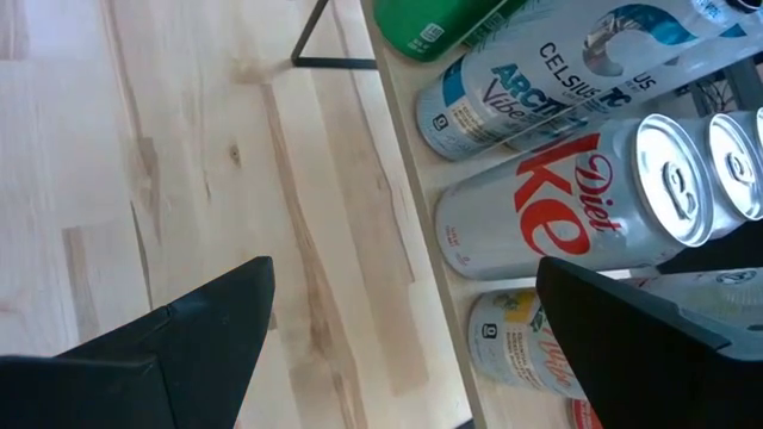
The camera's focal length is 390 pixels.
**Measuring x from the photo's centre, increasing to the right, is the silver can at pixel 717,132's horizontal error positive or negative?**
positive

**After a vertical flip of this frame, where would the silver can at pixel 717,132 appear: right or left?**
right

